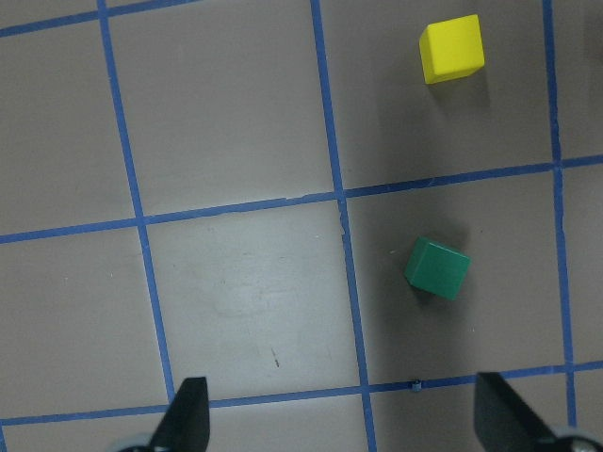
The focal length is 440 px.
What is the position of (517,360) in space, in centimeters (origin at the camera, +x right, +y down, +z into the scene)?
(25.2, 15.6, 51.4)

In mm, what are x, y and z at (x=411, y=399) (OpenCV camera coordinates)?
(130, 208, 528)

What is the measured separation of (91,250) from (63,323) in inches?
4.00

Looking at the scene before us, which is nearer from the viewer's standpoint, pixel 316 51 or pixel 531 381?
pixel 316 51

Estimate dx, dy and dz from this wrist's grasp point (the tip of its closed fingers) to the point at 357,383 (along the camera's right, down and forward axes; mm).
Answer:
(52, 132, 369)

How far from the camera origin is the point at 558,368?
0.511 metres

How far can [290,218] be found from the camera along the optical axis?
0.508m

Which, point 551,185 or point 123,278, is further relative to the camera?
point 123,278

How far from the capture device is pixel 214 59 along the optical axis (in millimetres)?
490

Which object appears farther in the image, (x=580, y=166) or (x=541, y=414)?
(x=541, y=414)

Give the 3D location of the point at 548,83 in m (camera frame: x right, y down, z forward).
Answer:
(0.265, -0.157, 0.472)

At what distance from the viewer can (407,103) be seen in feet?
1.586

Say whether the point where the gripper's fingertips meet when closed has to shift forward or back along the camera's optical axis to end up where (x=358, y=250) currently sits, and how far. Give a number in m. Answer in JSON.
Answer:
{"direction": "forward", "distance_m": 0.348}

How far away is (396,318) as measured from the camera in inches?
20.32

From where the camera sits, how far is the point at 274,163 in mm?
501

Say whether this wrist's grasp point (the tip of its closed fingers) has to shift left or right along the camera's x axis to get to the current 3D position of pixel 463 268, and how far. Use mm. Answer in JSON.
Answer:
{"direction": "right", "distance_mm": 153}

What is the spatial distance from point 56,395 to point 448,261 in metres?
0.510

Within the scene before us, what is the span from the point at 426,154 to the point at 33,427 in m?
0.600

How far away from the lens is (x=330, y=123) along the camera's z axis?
49.1cm

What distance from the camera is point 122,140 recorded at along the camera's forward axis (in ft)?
1.667

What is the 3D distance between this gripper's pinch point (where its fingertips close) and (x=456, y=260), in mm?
330

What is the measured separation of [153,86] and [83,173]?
133 mm

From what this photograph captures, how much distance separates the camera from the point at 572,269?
496mm

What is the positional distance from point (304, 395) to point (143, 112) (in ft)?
1.273

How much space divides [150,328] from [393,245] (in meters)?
0.311
